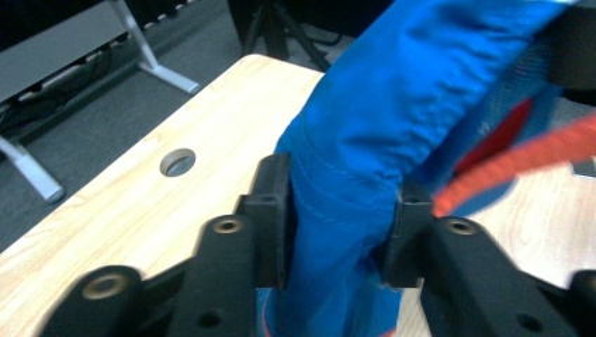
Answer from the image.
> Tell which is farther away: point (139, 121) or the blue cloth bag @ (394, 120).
Point (139, 121)
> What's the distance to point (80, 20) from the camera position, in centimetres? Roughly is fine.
Approximately 133 centimetres
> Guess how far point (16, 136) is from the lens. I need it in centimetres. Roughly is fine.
Approximately 145 centimetres
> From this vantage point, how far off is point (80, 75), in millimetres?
Approximately 1727 millimetres
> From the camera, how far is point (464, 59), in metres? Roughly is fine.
Approximately 0.06 metres
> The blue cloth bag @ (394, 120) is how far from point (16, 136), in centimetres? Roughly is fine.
Approximately 195 centimetres
